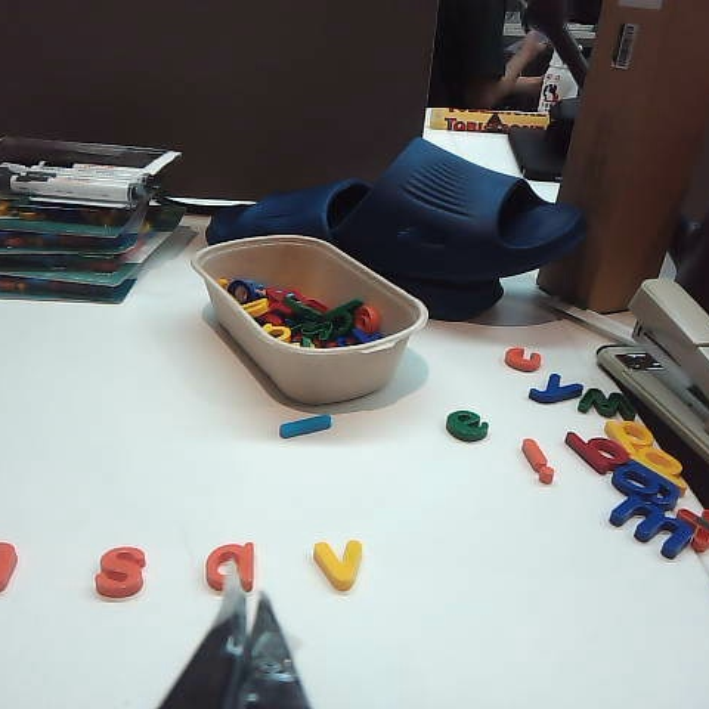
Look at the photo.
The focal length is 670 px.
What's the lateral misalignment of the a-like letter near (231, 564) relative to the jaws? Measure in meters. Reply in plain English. To line the gripper up with the a-like letter near (231, 564), it needs to move 0.03 m left.
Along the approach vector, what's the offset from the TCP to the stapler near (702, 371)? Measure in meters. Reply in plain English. Ignoring sideways offset, the stapler near (702, 371) is ahead of the fingertips along the gripper's pointing direction by 0.26 m.
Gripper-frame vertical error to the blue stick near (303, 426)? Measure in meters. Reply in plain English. The gripper's vertical error to the blue stick near (303, 426), expressed in its own frame, is 0.16 m down.
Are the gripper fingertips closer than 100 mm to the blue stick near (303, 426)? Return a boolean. False
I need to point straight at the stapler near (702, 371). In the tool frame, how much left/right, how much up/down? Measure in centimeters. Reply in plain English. To line the gripper up with the stapler near (702, 371) in its own frame, it should move 23 cm right and 13 cm down.
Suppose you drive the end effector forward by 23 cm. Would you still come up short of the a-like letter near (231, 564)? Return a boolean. False
